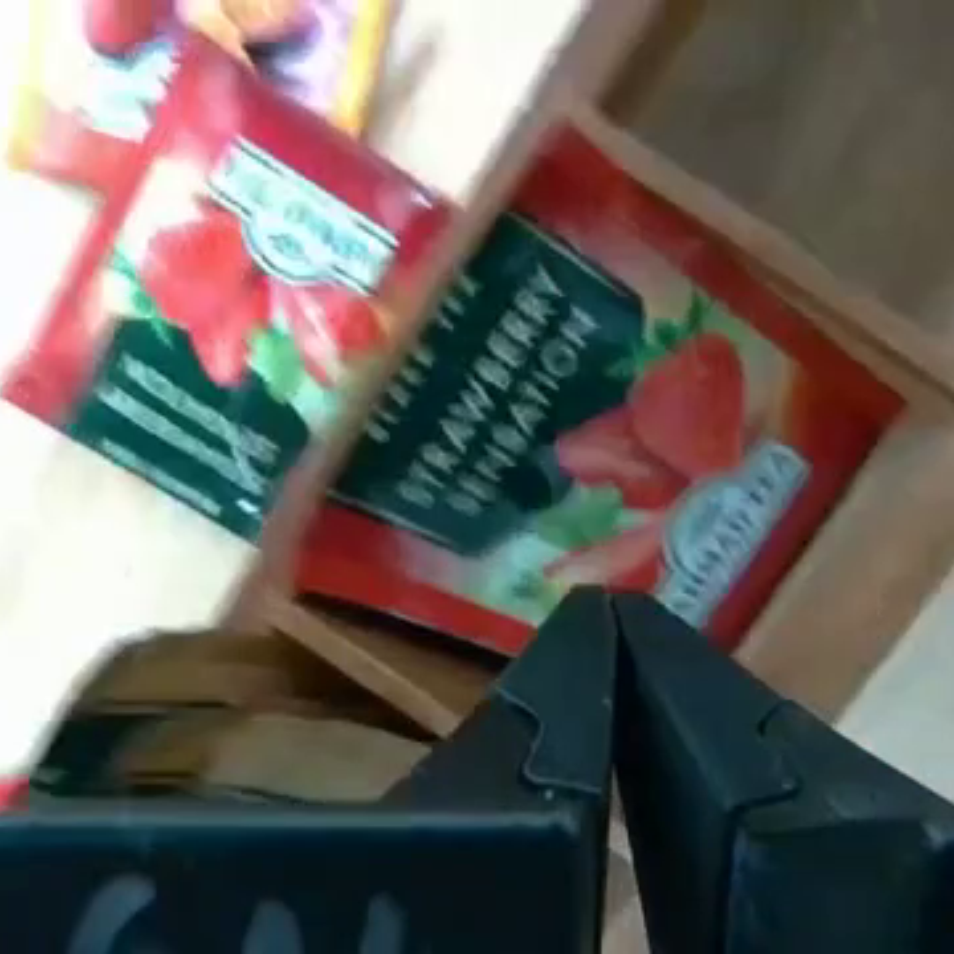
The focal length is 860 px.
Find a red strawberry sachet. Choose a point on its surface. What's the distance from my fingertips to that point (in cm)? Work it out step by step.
Where the fingertips would meet: pixel (623, 635), depth ≈ 11.0 cm
Red strawberry sachet: pixel (210, 332), depth ≈ 15.8 cm
Forward = object depth − fingertip depth = 15.8 − 11.0 = 4.8 cm
Right of the fingertips ≈ -7.1 cm
Down from the fingertips ≈ -4.7 cm
Distance = √(forward² + right² + down²) = √(4.8² + (-7.1)² + (-4.7)²) = 9.8 cm
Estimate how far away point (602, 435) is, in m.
0.12
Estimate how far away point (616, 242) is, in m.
0.11
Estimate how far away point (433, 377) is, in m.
0.11
